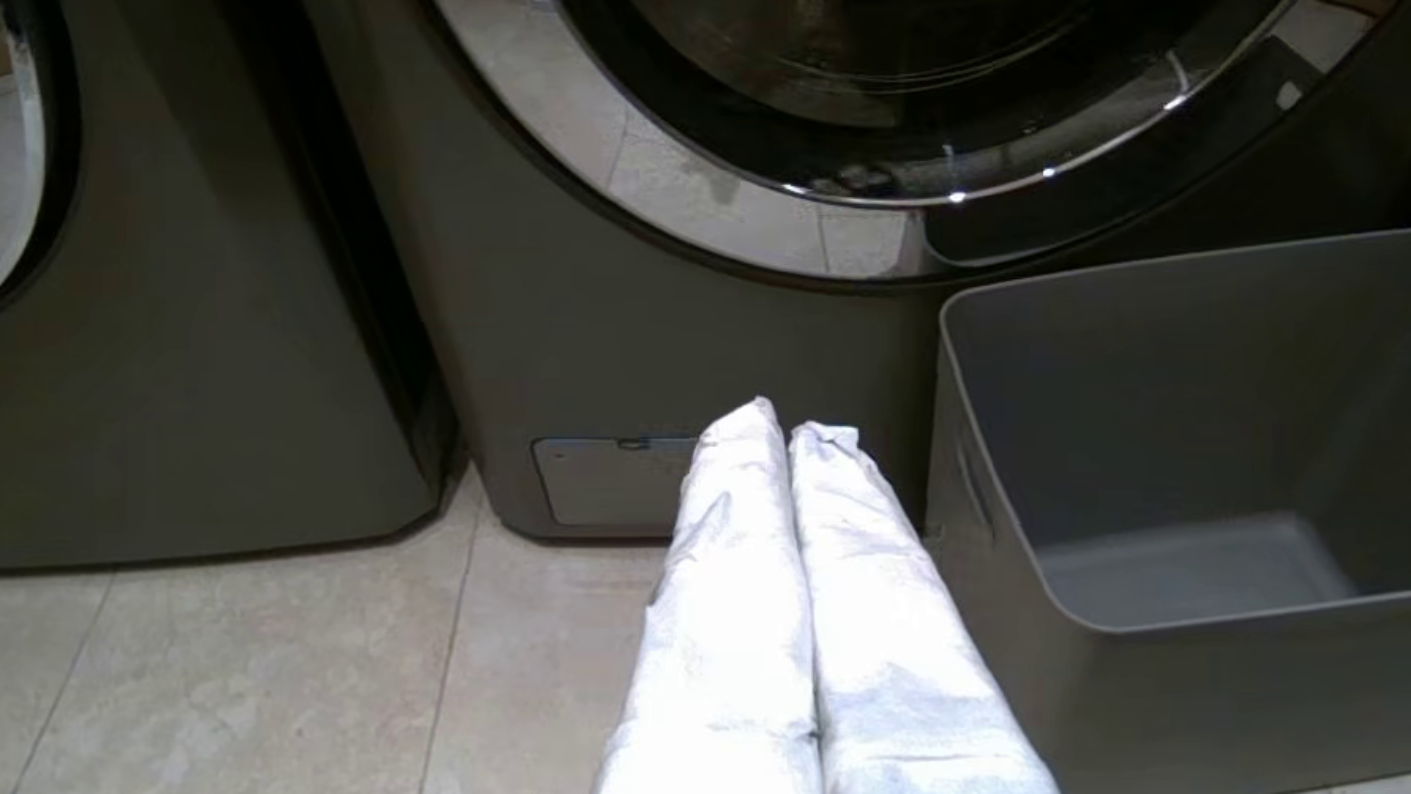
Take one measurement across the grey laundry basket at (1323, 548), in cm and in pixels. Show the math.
Actual size ≈ 36.7 cm
Opposite edges: (1280, 245), (1356, 778)
Size in pixels = √((1356 - 1280)² + (778 - 245)²) = 538 px
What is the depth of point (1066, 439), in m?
0.782
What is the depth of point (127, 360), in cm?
75.7
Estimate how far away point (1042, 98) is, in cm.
59.2
